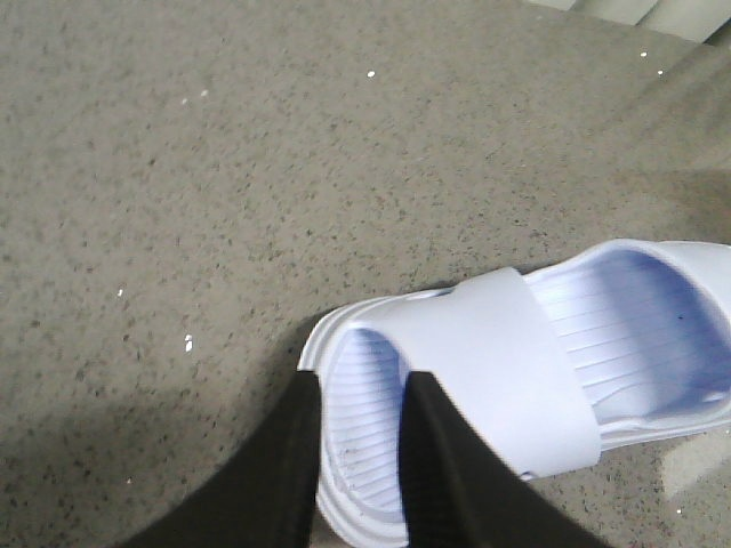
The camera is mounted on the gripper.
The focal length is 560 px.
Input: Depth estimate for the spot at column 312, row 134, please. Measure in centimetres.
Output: 32.4 centimetres.
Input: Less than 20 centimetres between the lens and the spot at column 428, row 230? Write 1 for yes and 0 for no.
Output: 0
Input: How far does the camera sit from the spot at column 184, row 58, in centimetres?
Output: 30.4 centimetres.
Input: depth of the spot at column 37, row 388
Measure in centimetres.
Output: 19.9 centimetres.
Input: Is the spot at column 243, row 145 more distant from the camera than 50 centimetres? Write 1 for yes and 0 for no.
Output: 0
